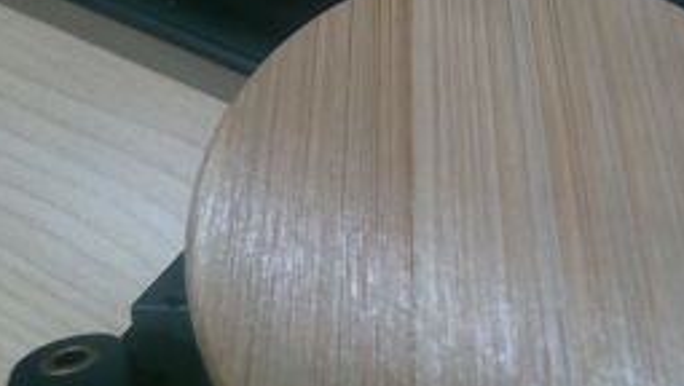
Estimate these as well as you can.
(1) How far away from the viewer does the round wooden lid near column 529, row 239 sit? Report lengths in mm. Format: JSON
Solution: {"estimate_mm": 50}
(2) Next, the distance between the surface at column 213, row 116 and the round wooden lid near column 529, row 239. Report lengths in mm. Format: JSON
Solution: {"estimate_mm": 187}
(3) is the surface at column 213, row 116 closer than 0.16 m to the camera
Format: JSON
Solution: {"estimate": false}
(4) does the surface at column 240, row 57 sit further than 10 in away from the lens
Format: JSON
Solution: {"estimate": false}
